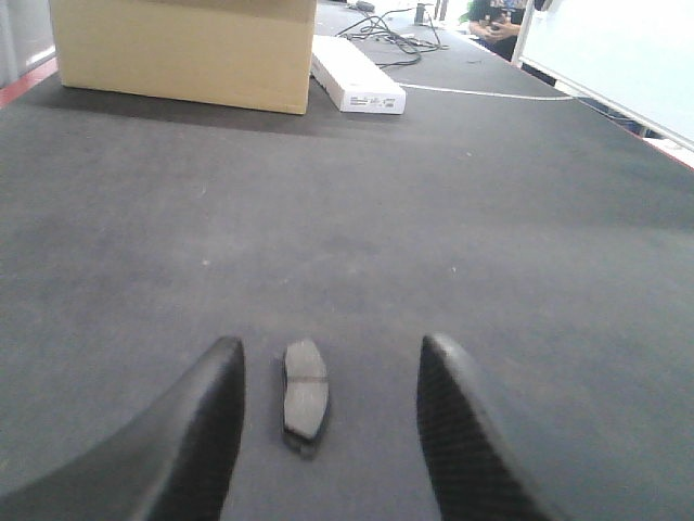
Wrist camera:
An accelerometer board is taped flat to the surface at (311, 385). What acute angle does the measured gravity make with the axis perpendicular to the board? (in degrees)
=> 2°
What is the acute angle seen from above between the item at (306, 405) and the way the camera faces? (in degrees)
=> 11°
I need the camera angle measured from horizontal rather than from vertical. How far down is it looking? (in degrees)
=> 32°
